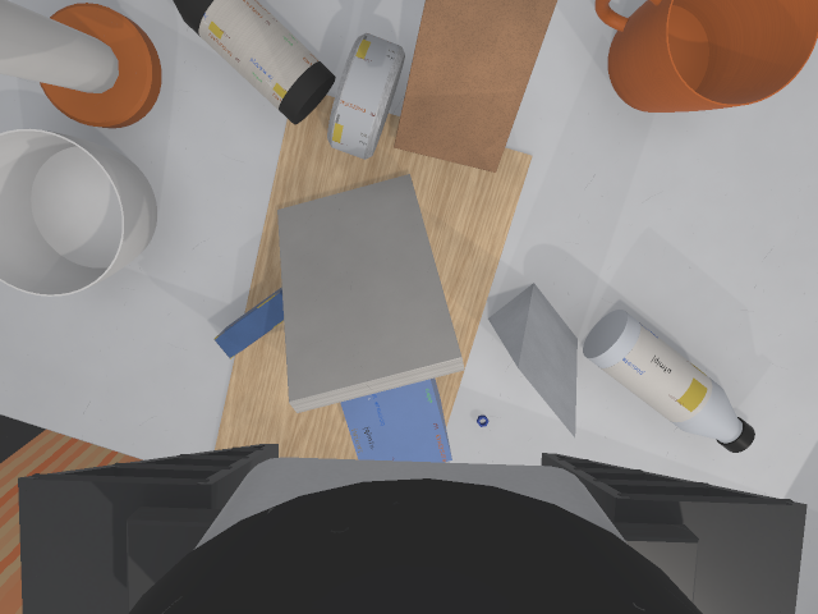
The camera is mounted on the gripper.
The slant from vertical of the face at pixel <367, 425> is 90°.
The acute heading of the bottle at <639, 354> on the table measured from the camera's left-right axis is 37°.
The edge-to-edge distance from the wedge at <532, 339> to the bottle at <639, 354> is 0.5cm.
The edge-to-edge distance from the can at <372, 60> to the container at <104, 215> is 15.3cm.
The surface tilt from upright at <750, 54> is 4°.
